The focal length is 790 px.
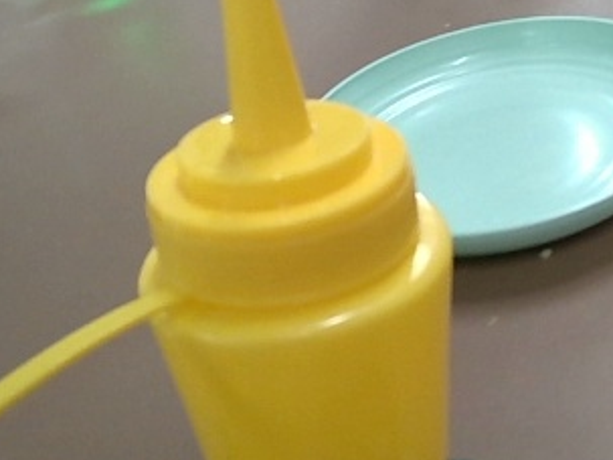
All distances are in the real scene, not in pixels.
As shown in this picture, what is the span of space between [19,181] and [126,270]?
0.531ft

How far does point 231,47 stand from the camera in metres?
0.093

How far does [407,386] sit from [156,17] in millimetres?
667

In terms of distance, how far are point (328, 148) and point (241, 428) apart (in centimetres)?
3.9

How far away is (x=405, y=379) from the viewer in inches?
4.12

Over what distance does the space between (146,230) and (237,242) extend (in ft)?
1.112

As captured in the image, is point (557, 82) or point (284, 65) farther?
point (557, 82)

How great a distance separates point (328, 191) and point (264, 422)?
0.107 feet

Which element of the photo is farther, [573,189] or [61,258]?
[61,258]

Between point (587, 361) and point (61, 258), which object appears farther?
point (61, 258)

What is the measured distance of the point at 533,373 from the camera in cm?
26.4

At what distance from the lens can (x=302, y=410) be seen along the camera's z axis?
10.2cm

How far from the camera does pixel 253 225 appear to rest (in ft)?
0.303

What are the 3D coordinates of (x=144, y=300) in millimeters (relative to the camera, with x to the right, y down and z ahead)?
(-21, 9, 105)

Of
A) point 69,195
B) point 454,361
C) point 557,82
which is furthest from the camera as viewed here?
point 69,195

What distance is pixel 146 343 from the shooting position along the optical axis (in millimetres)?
347

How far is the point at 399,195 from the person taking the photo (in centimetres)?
9.6

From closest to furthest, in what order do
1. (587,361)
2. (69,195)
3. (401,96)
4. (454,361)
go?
(587,361) → (454,361) → (401,96) → (69,195)

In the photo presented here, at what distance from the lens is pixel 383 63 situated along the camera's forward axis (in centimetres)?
44.4

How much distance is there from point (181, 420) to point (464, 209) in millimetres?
147

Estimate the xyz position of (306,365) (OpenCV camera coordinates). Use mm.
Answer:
(0, 17, 98)

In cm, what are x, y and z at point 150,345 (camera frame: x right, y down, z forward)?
(-6.5, 4.9, 34.5)

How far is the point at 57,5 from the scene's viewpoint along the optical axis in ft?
2.810
